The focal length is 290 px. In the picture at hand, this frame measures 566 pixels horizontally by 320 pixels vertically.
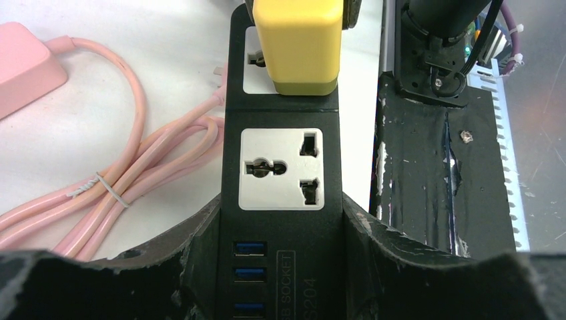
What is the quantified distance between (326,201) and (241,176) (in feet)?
0.115

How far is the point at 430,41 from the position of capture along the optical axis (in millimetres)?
279

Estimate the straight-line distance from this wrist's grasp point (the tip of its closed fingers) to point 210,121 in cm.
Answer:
8.8

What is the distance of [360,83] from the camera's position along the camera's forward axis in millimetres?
264

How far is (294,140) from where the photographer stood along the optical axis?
119mm

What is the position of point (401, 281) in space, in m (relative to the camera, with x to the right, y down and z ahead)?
(0.024, 0.026, 0.061)

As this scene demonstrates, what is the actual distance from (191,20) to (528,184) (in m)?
0.331

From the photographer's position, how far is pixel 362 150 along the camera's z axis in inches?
9.34

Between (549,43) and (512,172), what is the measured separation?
198mm

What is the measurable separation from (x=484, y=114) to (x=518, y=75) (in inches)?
3.28

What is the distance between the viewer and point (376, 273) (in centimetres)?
7.8

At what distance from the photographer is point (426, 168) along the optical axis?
239 millimetres

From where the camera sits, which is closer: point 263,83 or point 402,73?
point 263,83

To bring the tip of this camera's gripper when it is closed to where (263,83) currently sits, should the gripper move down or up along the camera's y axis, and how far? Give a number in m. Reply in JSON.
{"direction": "up", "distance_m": 0.052}

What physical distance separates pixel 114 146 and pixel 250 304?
0.161 m

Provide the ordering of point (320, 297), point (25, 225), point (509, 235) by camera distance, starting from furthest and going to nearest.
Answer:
point (509, 235) → point (25, 225) → point (320, 297)

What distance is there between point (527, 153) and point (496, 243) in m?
0.100

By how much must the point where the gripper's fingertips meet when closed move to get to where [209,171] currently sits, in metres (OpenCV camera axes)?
(-0.054, -0.011, 0.059)

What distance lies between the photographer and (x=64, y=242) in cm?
17.2

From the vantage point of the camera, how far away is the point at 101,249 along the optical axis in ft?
0.585

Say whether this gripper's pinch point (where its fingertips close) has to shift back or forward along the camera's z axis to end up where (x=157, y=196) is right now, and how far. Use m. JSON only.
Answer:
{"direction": "forward", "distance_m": 0.047}

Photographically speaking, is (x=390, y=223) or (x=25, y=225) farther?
(x=390, y=223)

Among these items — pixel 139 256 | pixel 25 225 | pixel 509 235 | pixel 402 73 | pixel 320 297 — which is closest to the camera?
pixel 139 256

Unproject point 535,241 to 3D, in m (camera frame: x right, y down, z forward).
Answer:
(0.198, 0.064, 0.227)

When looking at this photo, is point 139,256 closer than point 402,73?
Yes

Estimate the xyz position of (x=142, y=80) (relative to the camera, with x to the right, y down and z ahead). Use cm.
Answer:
(-11.5, -6.4, 22.8)

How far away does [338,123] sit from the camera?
12.0 cm
